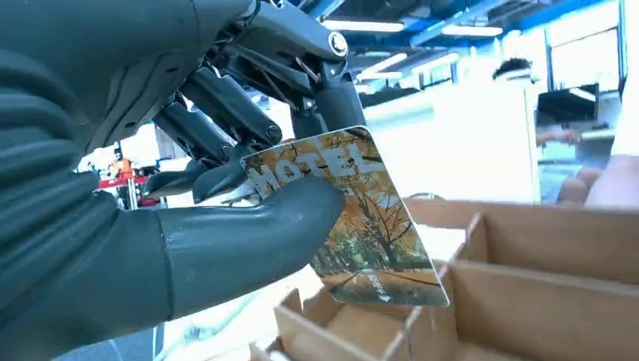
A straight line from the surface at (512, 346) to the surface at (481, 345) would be 0.7 inches long.
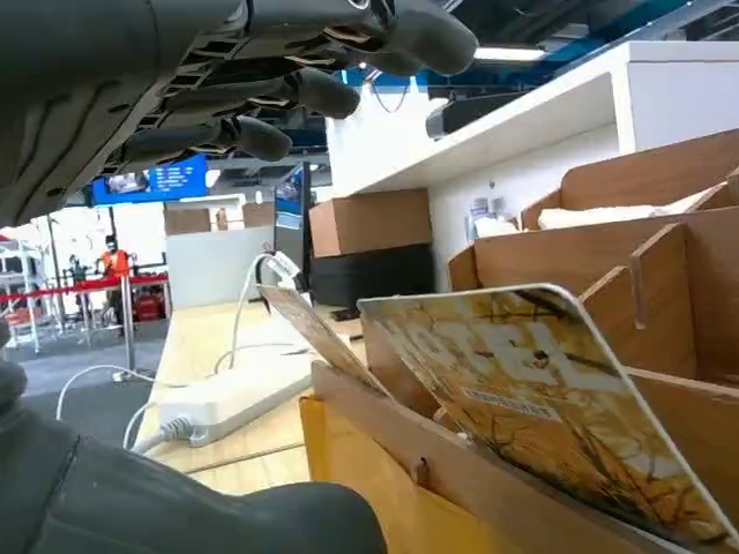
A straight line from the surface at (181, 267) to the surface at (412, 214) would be 28.8 inches long.
